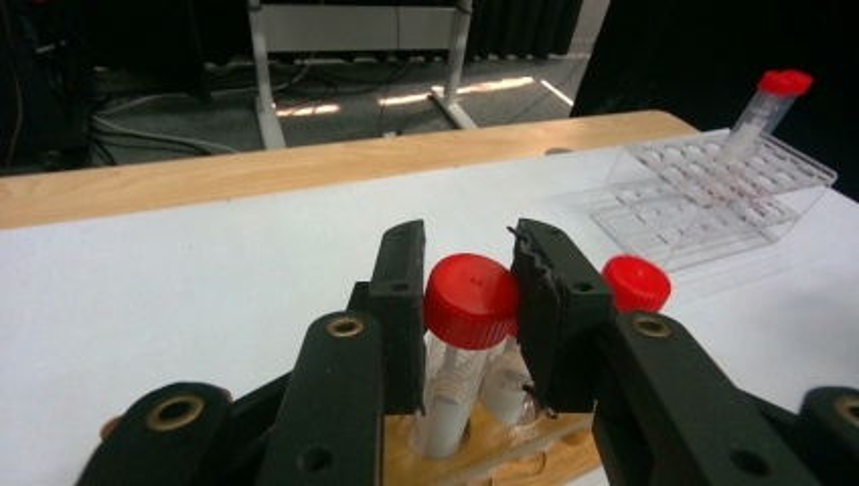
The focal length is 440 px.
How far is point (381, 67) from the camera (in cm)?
211.8
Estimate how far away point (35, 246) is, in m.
0.28
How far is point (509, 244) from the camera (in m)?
0.34
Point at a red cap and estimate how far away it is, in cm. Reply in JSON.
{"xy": [473, 290], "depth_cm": 8.6}
